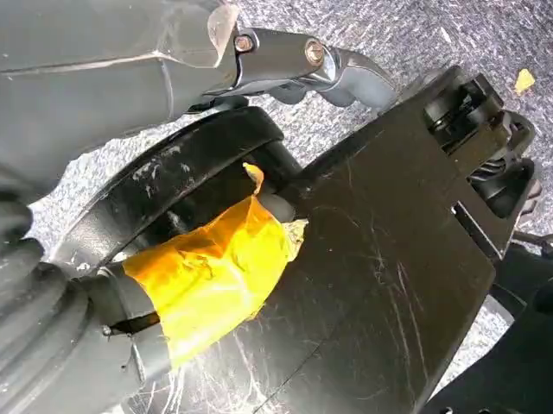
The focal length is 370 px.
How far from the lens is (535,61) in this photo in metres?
0.482

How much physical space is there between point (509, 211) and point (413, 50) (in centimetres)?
41.9

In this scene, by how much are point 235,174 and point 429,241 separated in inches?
3.44

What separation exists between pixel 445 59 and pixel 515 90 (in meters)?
0.105

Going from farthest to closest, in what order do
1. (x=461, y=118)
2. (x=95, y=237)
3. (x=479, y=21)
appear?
1. (x=479, y=21)
2. (x=461, y=118)
3. (x=95, y=237)

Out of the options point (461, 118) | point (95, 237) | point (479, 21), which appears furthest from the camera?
point (479, 21)

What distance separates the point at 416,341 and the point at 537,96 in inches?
19.91

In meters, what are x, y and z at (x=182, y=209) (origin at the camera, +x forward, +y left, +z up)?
(0.133, 0.033, -0.001)

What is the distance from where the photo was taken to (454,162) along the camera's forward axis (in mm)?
176

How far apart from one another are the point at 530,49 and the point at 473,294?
486 mm

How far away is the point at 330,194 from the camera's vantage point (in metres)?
0.146

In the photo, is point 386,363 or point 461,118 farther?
point 461,118

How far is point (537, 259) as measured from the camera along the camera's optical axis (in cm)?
29.2

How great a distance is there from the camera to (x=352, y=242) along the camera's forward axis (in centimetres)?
14.4

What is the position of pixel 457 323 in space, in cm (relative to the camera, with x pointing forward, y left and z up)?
(14.9, -7.5, -4.8)

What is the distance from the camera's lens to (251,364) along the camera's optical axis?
0.409 ft

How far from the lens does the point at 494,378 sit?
0.219 metres

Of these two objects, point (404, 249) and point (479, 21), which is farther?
point (479, 21)

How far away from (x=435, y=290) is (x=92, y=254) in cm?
13.2

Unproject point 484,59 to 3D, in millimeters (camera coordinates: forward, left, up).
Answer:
(500, -289, 205)

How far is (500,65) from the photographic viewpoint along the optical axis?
49.5 centimetres

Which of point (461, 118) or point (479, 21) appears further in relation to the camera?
point (479, 21)

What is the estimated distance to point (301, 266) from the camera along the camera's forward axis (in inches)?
5.33
